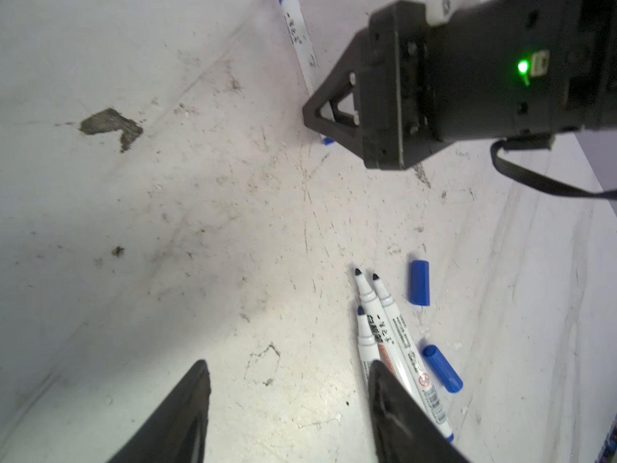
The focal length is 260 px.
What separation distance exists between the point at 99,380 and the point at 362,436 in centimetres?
16.7

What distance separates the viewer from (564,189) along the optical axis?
0.450ft

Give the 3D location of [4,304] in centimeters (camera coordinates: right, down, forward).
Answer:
(-15.0, 3.4, 12.0)

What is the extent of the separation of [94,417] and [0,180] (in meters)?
0.126

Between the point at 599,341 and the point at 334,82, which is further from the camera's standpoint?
the point at 599,341

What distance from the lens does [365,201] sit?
227 mm

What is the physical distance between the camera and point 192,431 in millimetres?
78

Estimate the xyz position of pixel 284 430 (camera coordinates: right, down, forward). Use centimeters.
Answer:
(-1.5, 11.6, 16.5)

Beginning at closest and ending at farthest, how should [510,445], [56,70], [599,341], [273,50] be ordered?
[56,70] → [273,50] → [510,445] → [599,341]

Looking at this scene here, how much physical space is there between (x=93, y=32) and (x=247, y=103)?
0.343 feet

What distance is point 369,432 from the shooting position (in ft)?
0.618

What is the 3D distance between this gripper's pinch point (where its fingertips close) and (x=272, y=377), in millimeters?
83

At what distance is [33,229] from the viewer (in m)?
0.129

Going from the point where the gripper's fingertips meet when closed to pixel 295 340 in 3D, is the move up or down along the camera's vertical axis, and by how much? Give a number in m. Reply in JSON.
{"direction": "down", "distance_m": 0.019}

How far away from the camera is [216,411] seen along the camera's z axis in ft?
0.494

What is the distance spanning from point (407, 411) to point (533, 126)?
11.4 centimetres

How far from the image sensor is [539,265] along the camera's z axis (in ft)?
1.030

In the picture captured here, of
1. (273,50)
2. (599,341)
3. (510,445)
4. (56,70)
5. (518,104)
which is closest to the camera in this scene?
(518,104)

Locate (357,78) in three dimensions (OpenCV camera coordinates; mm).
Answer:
(24, -73, 134)

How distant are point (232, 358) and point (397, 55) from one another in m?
0.173

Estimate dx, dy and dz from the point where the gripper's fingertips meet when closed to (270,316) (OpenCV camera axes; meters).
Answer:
(-0.019, 0.004, 0.080)

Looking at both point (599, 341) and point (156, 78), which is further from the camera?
point (599, 341)

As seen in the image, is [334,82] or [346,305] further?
[346,305]

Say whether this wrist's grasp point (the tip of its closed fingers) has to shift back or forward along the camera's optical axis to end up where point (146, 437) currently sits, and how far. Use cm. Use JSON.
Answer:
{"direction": "back", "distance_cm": 3.4}

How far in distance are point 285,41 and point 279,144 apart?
0.303 ft

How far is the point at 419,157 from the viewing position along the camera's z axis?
0.141 m

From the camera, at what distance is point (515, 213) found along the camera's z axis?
31.5cm
